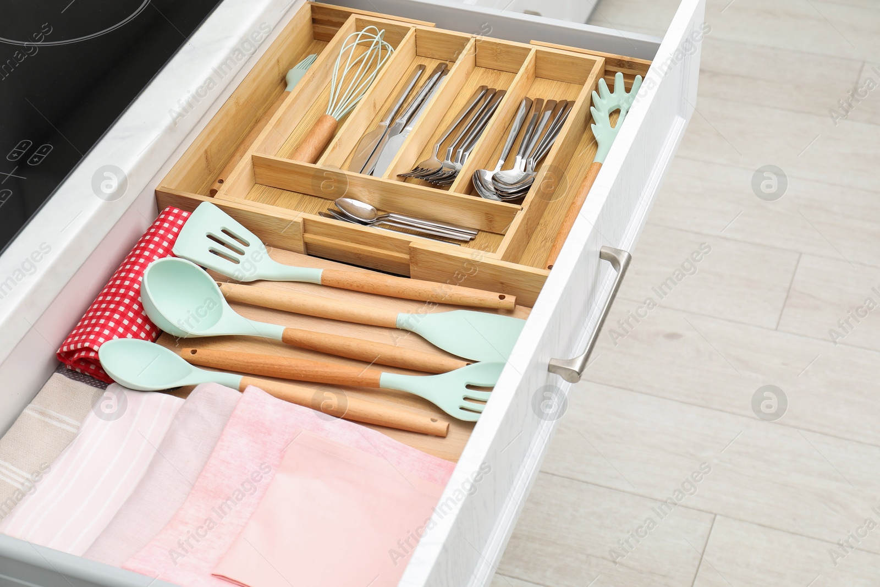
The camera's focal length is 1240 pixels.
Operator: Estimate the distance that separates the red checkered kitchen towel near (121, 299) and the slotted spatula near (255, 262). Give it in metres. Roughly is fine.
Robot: ~0.14 meters
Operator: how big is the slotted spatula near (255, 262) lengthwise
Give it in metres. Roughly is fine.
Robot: ~0.32 meters
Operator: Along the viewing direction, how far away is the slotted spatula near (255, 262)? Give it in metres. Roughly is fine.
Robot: ~1.20 meters
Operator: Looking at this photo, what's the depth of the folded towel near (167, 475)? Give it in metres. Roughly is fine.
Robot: ~1.05 meters
